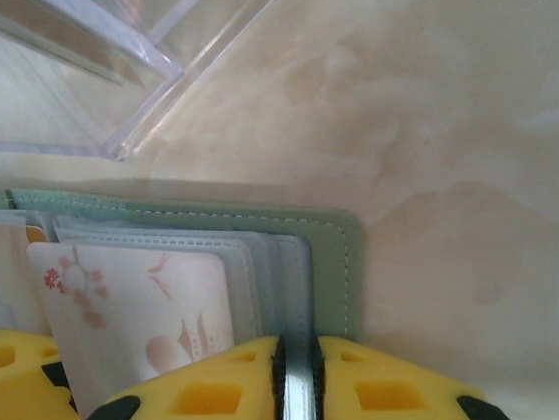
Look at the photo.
Tell me the horizontal and vertical moves to align the end effector with the card holder seen at (332,252). (Unit: inches) A rough figure will do. right: 0 inches; up: 1 inch
In which lateral direction, left or right, does the white card seen at (137,302) sit relative to the gripper? left
What is the distance between the camera and the card holder seen at (332,252) in inches? A rough figure will do. about 3 inches
